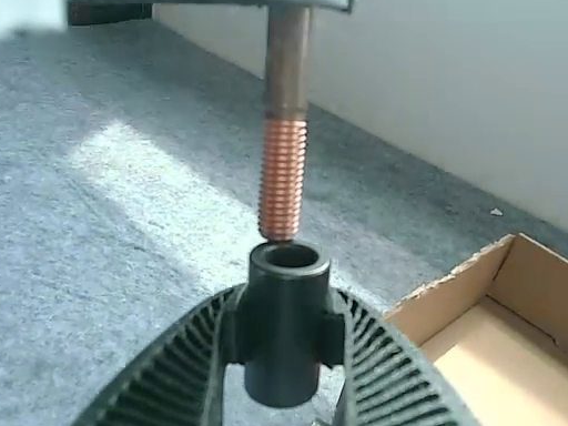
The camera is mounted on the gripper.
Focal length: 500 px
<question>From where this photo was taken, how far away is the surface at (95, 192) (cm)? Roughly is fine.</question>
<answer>36</answer>
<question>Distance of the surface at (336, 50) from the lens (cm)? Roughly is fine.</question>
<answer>54</answer>
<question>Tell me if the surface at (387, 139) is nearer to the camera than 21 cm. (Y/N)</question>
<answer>N.</answer>
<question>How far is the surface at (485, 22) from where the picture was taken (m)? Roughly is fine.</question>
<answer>0.42</answer>
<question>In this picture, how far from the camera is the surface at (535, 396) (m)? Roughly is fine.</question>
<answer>0.26</answer>
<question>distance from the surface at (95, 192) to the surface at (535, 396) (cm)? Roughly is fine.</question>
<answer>30</answer>
